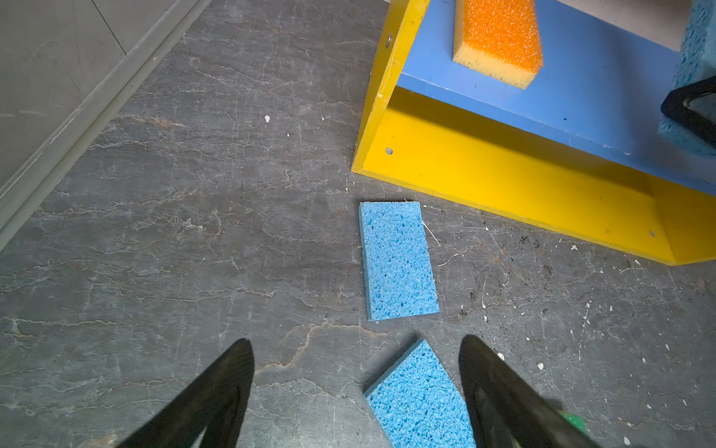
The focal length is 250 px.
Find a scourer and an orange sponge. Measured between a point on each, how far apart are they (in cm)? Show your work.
Scourer: pixel (401, 293), depth: about 26.2 cm
Orange sponge: pixel (498, 45), depth: about 20.1 cm
Offset across the image: about 21.5 cm
Depth offset = 26.2 - 20.1 = 6.1 cm
Total distance = sqrt(offset across the image^2 + depth offset^2) = sqrt(21.5^2 + 6.1^2) = 22.3 cm
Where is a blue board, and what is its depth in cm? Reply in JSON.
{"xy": [590, 101], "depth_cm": 23.2}
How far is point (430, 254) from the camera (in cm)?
29.9
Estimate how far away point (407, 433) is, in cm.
21.7
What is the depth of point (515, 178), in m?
0.36
